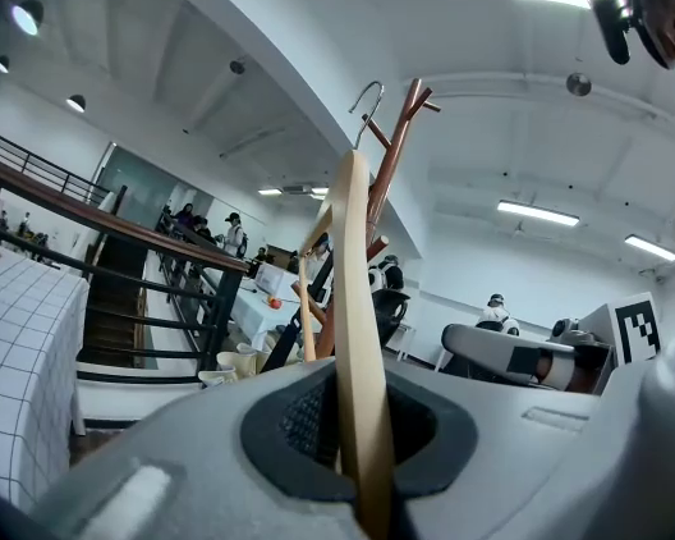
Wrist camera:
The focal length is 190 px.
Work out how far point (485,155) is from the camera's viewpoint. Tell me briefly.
The camera sees point (485,155) at a depth of 206.7 cm.
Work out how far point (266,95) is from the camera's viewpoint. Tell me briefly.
The camera sees point (266,95) at a depth of 237.2 cm.
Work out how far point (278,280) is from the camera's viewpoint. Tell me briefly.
The camera sees point (278,280) at a depth of 162.4 cm.
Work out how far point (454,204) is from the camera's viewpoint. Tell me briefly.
The camera sees point (454,204) at a depth of 338.2 cm.
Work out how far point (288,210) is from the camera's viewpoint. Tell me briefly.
The camera sees point (288,210) at a depth of 638.6 cm.
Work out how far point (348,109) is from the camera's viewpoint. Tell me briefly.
The camera sees point (348,109) at a depth of 121.2 cm.
